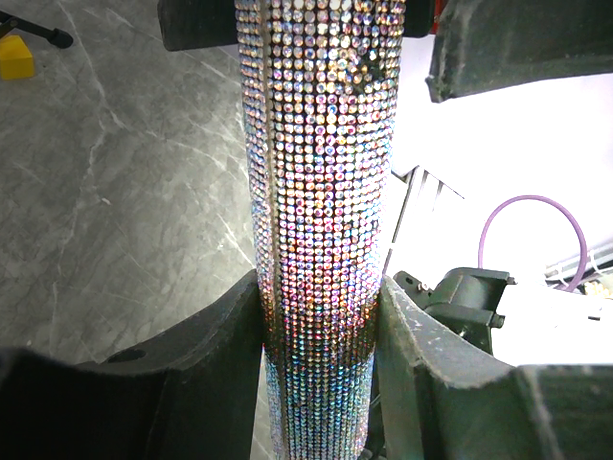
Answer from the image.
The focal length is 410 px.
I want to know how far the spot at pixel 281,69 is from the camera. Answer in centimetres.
8.5

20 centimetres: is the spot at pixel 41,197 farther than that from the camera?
Yes

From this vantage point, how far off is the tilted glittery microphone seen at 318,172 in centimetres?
9.3

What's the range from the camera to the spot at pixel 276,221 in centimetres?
10.3

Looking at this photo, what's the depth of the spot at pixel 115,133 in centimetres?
41.6

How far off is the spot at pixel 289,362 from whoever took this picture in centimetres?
12.2

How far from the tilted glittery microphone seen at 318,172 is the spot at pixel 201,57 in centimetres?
48.1

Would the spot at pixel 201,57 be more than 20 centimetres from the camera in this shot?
Yes

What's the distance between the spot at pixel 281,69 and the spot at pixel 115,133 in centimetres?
38.0

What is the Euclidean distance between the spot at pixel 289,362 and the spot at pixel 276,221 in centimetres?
4.5

